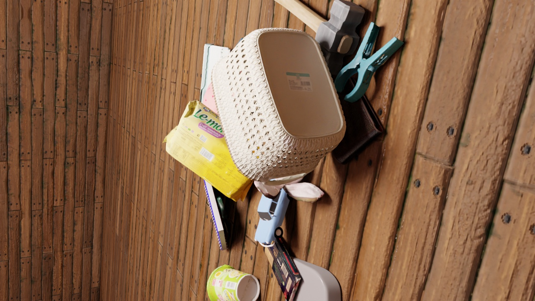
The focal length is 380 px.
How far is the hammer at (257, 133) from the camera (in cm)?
83.3
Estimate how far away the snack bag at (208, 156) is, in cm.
90.0
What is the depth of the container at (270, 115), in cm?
63.5
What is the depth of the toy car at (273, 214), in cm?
79.3
